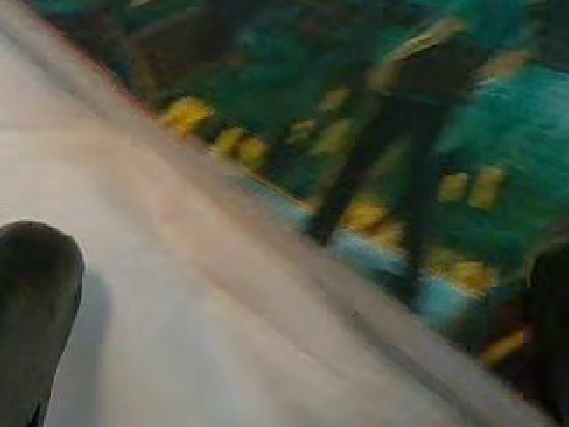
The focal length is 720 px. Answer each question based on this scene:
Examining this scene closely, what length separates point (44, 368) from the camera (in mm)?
89

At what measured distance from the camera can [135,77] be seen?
119 mm

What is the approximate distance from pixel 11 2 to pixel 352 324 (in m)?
0.083

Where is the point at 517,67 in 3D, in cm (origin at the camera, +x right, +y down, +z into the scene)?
(4.0, -2.5, 12.4)

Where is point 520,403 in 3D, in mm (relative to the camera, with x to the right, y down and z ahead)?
(32, 26, 100)

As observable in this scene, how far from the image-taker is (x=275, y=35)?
0.408ft

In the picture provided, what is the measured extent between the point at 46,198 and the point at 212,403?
4.6 cm

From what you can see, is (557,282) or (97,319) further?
(97,319)

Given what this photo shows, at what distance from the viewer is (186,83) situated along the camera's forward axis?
119 millimetres

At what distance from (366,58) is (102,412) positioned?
0.236ft

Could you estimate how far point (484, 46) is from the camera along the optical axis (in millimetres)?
126

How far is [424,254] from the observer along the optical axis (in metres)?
0.107

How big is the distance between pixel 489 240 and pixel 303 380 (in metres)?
0.035

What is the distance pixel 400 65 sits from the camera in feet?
0.403

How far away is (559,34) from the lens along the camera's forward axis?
128mm

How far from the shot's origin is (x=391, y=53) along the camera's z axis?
0.124 m

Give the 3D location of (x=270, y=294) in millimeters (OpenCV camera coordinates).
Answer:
(-2, 13, 118)

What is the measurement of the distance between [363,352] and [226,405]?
23 millimetres

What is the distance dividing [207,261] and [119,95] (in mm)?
32

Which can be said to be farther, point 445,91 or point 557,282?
point 445,91
